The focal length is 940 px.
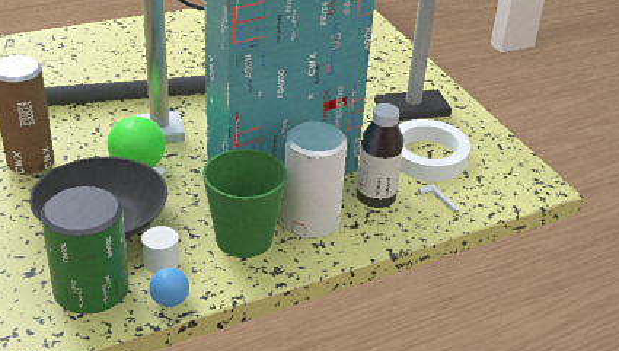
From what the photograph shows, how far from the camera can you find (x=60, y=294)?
96.0cm

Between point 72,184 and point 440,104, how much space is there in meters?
0.503

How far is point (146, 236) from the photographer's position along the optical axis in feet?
3.332

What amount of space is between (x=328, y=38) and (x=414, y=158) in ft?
0.710

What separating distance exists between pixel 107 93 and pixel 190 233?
0.942 ft

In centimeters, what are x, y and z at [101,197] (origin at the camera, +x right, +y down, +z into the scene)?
(-20.1, 2.2, 94.5)

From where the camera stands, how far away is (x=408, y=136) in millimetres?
1237

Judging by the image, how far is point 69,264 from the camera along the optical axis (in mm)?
927

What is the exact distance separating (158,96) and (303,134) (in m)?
0.243

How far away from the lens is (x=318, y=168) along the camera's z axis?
1014 millimetres

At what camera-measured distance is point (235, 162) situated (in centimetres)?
105.4

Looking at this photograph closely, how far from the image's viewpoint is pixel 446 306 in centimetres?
209.7

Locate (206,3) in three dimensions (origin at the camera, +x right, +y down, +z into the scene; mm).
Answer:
(-106, -178, 995)

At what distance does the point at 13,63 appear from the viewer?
1.090 m

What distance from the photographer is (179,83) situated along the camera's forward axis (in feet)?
4.229

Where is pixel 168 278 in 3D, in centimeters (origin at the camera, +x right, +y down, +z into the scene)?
(-14.0, 10.4, 96.0)
